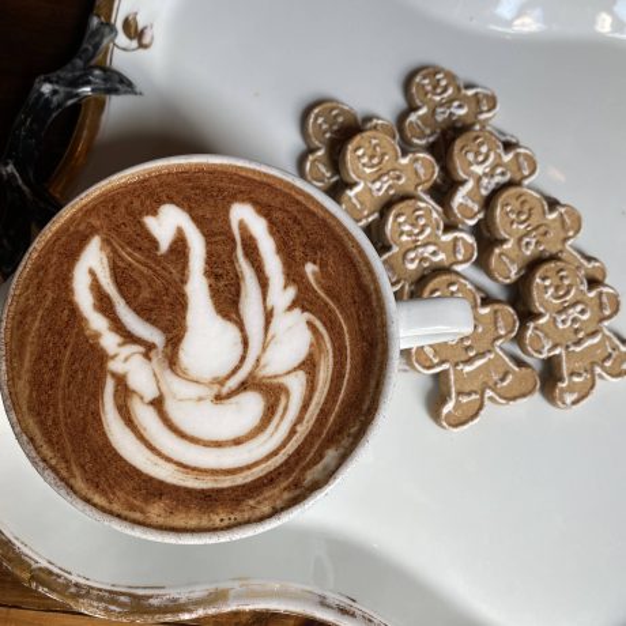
From the camera, how far is the brown cookie at pixel column 472, row 355? Roughly is fine.

~336 millimetres

I want the one farther from the camera, the surface at column 343, row 517 or the cup handle.

The surface at column 343, row 517

What's the range from the camera to the surface at column 263, row 116? Roughly is fine.

~338 millimetres

Quick one: depth of the surface at column 411, row 442? Roughly is fine.

~336 millimetres

Camera-to-surface at column 344, row 335 range? Roughly is fine.

~287 millimetres

distance from the surface at column 344, row 335 to the brown cookie at pixel column 472, row 355? Roughly is fine.

~63 millimetres

